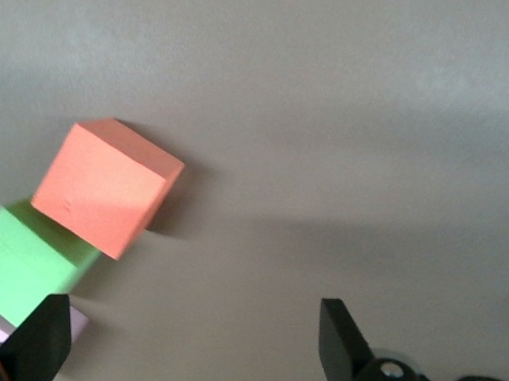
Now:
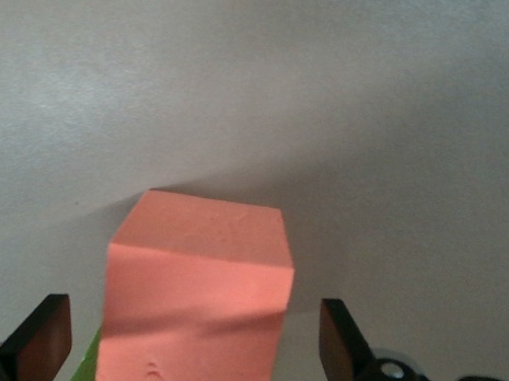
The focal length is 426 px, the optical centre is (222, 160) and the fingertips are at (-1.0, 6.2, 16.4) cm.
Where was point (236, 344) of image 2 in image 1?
[117, 210]
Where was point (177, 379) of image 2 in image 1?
[78, 217]
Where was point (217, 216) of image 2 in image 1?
[143, 146]
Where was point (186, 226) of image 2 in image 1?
[122, 139]
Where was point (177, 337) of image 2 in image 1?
[87, 192]
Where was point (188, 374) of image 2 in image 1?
[85, 217]
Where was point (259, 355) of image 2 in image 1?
[127, 222]
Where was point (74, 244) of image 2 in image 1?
[52, 132]
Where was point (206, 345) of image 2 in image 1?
[101, 203]
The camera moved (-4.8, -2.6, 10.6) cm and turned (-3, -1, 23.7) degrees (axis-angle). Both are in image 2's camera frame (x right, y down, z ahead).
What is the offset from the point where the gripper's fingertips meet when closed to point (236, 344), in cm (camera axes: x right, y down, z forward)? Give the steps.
Same point in image 1: (117, 210)
Lens distortion: small
Without the rotation = (117, 210) rotated by (3, 1, -23.7) degrees = (149, 224)
Shift in y = 224 - 344 = -120 px
Pixels from centre = 224 - 160 = 64 px
Depth = (focal length * move down - pixels from centre * move ahead) / shift = (426 * (-2.6) - 64 * 10.6) / (-120) = (-1107.6 - 678.4) / (-120) = -1786 / (-120) = 14.9 cm
Right of the camera = (x - centre x) * depth / focal length = (236 - 222) * 14.9 / 426 = 0.5 cm
Down from the camera = (y - centre y) * depth / focal length = (344 - 160) * 14.9 / 426 = 6.4 cm
Offset = (right, down, depth) - fingertips = (0.5, 6.4, 14.9) - (-1.0, 6.2, 16.4) = (1.5, 0.2, -1.5) cm
Is that point where the fingertips would close? yes
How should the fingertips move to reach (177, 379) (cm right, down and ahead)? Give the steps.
Same point in image 1: (78, 217)
Lens distortion: small
Without the rotation = (78, 217) rotated by (3, 1, -23.7) degrees = (117, 246)
Shift in y = 246 - 379 = -133 px
Pixels from centre = 246 - 160 = 86 px
Depth = (focal length * move down - pixels from centre * move ahead) / shift = (426 * (-2.6) - 86 * 10.6) / (-133) = (-1107.6 - 911.6) / (-133) = -2019.2 / (-133) = 15.2 cm
Right of the camera = (x - centre x) * depth / focal length = (177 - 222) * 15.2 / 426 = -1.6 cm
Down from the camera = (y - centre y) * depth / focal length = (379 - 160) * 15.2 / 426 = 7.8 cm
Offset = (right, down, depth) - fingertips = (-1.6, 7.8, 15.2) - (-1.0, 6.2, 16.4) = (-0.6, 1.6, -1.2) cm
Is that point where the fingertips would close? maybe
